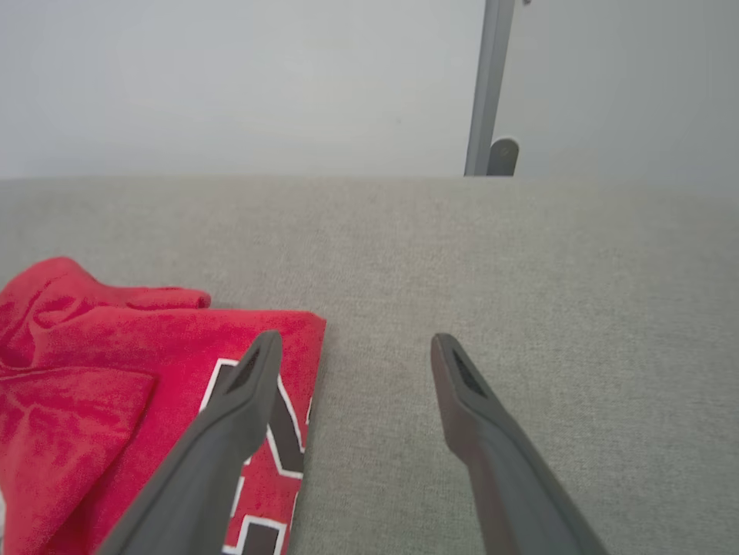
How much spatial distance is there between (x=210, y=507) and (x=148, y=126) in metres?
0.71

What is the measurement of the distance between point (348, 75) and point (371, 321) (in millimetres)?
396

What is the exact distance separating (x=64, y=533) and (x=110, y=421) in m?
0.05

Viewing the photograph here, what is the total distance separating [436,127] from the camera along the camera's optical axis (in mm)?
552

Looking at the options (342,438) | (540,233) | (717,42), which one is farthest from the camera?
(717,42)

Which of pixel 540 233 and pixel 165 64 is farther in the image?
pixel 165 64

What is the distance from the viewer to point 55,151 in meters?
0.68

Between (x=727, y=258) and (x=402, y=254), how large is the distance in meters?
0.25

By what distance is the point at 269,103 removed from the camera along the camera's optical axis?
0.56 m

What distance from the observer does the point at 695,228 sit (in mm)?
322

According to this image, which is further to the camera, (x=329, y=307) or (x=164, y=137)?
(x=164, y=137)

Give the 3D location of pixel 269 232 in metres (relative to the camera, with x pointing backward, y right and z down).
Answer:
(-0.329, -0.088, -0.040)

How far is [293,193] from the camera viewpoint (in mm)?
379

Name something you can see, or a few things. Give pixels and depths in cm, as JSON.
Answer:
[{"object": "garment", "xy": [90, 371], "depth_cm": 17.0}]

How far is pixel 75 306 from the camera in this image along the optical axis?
181 mm

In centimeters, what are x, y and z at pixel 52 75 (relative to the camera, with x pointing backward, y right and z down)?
(-56.2, -50.4, -32.1)

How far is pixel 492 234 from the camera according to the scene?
1.038 ft

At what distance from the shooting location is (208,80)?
1.770 ft
